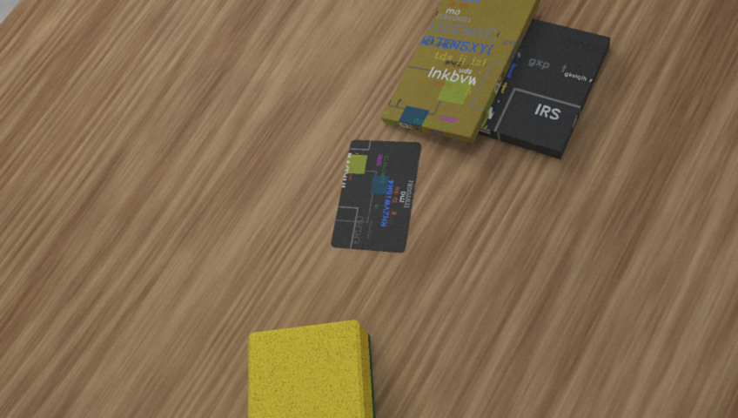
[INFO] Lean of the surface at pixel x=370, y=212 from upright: 90 deg
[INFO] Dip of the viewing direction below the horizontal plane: 63 deg
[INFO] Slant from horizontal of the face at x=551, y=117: 0 deg
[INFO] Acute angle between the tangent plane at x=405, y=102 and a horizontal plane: 10 deg
